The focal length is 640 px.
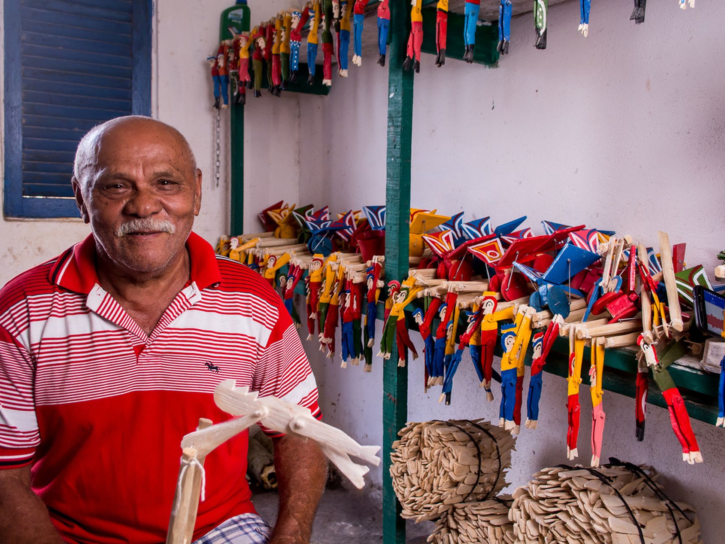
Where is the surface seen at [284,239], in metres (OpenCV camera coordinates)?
(-0.44, -0.18, 3.64)

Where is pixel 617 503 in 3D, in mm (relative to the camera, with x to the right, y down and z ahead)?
(733, 668, 1839)

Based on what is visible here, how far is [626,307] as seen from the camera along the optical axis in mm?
1742

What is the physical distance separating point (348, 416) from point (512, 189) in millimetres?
1934

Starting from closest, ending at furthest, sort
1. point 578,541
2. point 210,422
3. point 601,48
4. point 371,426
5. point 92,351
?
point 210,422, point 92,351, point 578,541, point 601,48, point 371,426

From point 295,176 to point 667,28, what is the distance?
2.65 m

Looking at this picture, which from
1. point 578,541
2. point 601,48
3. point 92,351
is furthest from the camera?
point 601,48

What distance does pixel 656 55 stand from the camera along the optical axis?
2193 millimetres

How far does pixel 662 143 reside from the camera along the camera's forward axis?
219cm

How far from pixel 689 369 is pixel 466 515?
105cm

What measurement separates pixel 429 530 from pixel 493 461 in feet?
3.39

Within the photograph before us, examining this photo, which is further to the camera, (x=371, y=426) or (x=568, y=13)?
(x=371, y=426)

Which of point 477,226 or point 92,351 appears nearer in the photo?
point 92,351

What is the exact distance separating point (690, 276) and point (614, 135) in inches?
29.2

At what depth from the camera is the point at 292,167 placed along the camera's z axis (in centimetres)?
432

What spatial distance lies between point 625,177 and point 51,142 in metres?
2.95

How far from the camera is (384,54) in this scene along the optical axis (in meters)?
2.29

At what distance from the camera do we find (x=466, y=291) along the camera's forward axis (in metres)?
2.14

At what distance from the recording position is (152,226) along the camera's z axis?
60.2 inches

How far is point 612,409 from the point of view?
238cm

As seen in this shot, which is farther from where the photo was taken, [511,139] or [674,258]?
[511,139]

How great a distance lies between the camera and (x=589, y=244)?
2.05 metres

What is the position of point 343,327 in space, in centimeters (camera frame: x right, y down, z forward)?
(-8, 23, 263)
